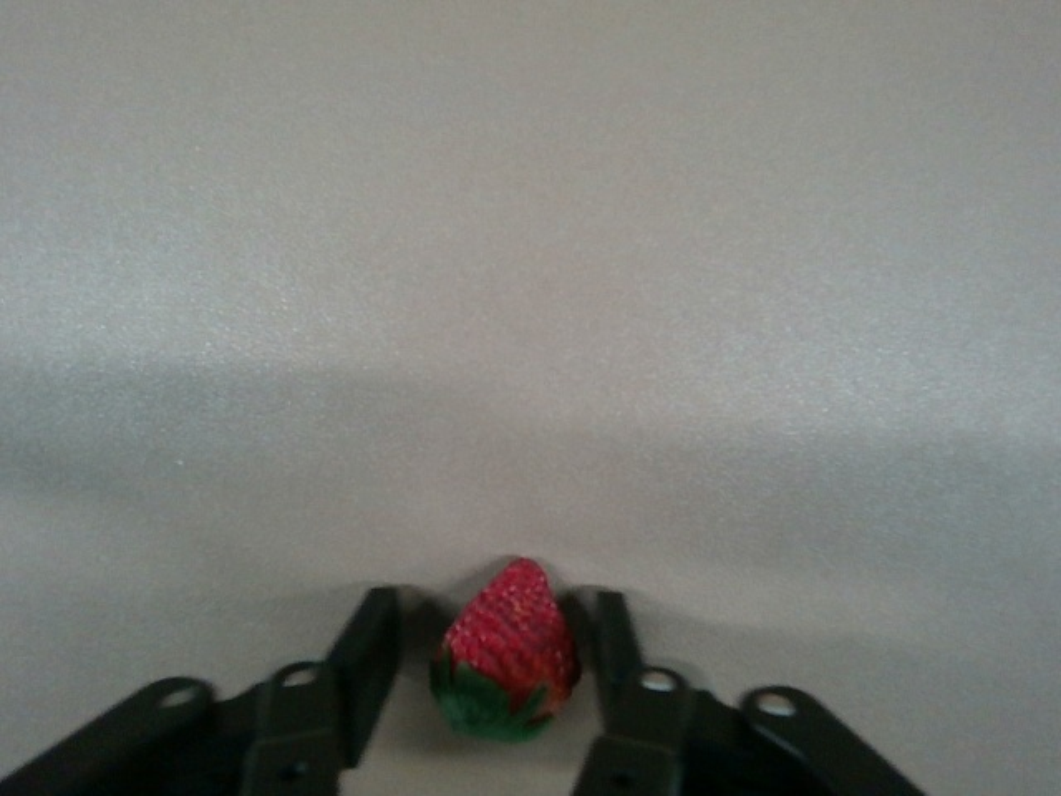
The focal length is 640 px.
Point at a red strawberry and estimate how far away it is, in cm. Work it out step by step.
Position in the image: (506, 670)
Endpoints: (453, 727), (556, 606)
Apparent span = sqrt((556 - 453)**2 + (727 - 606)**2) = 159 px
Actual span ~ 3.2 cm
Distance from the camera = focal length * actual span / apparent span = 640 * 3.2 / 159 = 12.9 cm
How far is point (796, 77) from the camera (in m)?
0.153
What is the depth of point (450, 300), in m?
0.154
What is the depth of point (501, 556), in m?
0.154
